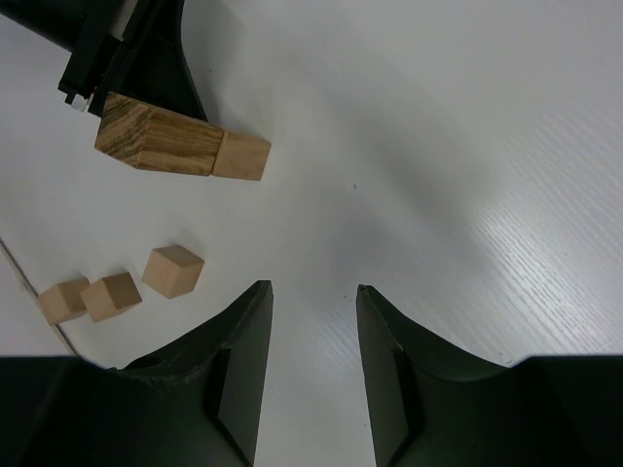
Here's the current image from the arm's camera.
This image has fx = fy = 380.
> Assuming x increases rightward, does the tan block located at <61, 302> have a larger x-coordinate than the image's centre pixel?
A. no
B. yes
A.
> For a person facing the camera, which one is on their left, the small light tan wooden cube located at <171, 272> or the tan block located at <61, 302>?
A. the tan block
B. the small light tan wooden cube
B.
